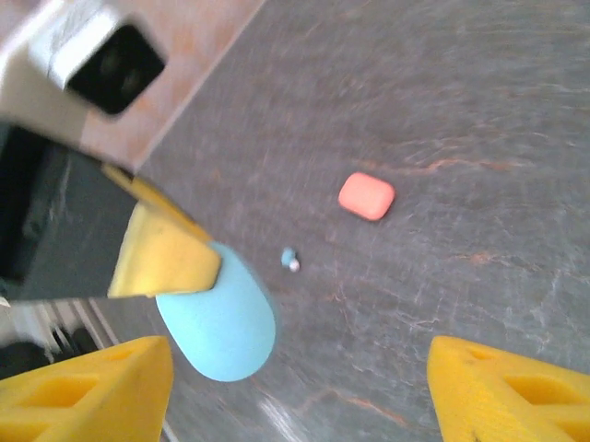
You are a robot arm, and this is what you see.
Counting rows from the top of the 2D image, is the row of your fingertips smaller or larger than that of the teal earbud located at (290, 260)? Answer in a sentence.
The row number is larger for the fingertips.

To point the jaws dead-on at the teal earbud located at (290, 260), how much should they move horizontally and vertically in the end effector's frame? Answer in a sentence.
In the gripper's frame, pointing the fingers straight at the teal earbud located at (290, 260) calls for a shift of 1.0 cm to the left and 15.7 cm down.

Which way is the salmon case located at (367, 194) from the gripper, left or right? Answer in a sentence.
Relative to the end effector, the salmon case located at (367, 194) falls on the right.

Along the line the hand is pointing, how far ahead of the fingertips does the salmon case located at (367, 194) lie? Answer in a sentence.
Measured along the approach axis, the fingertips are short of the salmon case located at (367, 194) by 30.1 cm.

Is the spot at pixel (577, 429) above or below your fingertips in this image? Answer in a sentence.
The spot at pixel (577, 429) appears below the fingertips in the image.

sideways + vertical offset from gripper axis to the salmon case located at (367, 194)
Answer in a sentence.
Aligning the claw with the salmon case located at (367, 194) in the end effector's frame takes 7.5 cm to the right and 7.9 cm down.

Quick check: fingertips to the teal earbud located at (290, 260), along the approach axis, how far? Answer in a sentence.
Projected onto the approach axis, the distance from the fingertips to the teal earbud located at (290, 260) comes to 29.0 cm.

